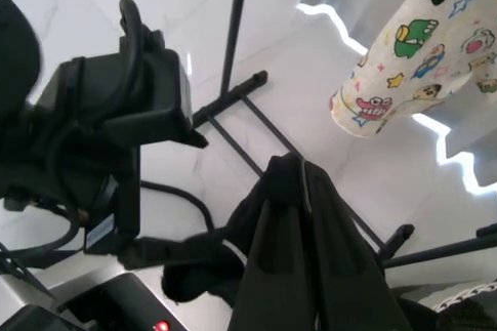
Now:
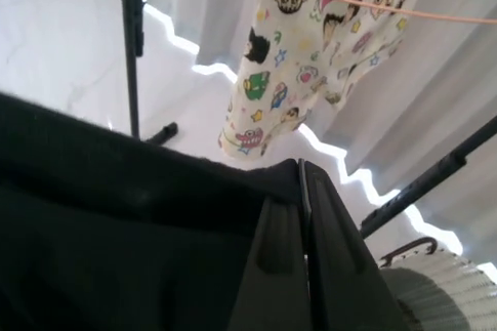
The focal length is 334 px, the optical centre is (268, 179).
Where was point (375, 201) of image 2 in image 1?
[473, 192]
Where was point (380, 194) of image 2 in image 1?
[481, 185]
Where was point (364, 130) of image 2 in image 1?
[483, 110]
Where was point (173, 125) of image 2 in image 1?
[263, 73]
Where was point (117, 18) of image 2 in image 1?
out of view
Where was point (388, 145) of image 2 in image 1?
out of view
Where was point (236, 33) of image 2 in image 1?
out of view
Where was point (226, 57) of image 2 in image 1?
out of view
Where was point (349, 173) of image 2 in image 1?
[449, 156]
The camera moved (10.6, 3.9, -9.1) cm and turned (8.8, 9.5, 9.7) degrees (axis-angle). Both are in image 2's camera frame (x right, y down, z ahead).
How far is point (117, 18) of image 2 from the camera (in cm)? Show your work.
Same point in image 1: out of view, so can't triangulate
Depth ≈ 147.0 cm
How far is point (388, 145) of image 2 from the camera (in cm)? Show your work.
Same point in image 1: out of view, so can't triangulate
Depth ≈ 125.5 cm
